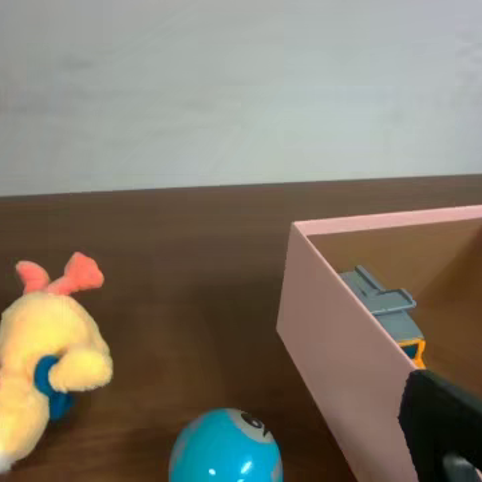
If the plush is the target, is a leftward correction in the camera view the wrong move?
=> no
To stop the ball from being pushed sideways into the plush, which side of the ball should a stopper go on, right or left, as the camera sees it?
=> left
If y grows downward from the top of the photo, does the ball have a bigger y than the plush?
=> yes
